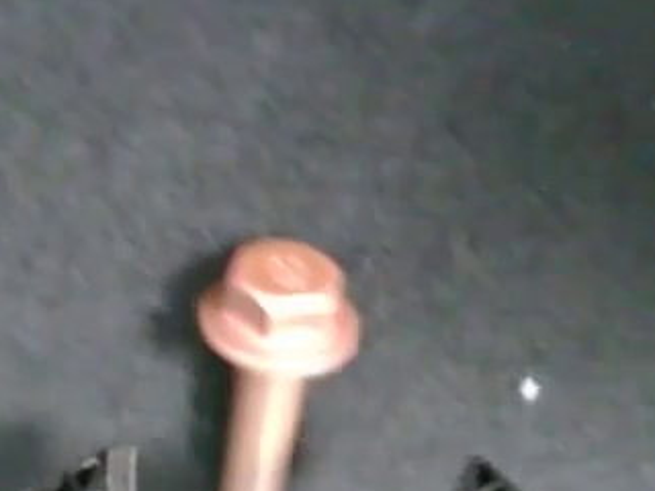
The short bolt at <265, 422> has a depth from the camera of 13.5 centimetres.
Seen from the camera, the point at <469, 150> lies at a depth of 13.6 centimetres.
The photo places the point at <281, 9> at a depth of 11.7 centimetres.
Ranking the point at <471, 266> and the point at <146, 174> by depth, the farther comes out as the point at <471, 266>.
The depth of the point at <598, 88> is 13.8 centimetres.
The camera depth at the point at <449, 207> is 14.0 centimetres.
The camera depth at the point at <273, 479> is 14.2 centimetres.
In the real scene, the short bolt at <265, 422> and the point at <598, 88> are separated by 6.7 centimetres, point to point.
